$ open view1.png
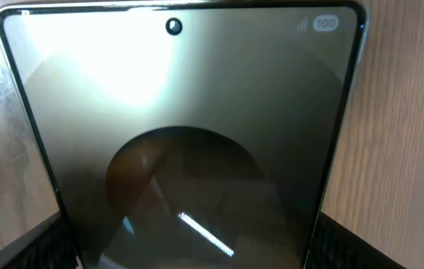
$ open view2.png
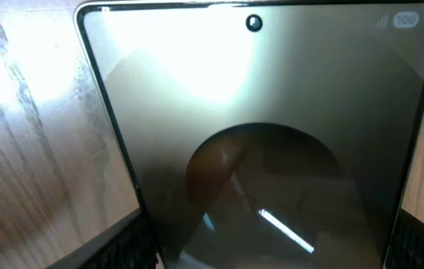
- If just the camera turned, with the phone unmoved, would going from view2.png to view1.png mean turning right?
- yes
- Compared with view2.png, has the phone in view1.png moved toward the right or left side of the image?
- left
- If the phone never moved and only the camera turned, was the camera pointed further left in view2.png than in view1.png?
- yes
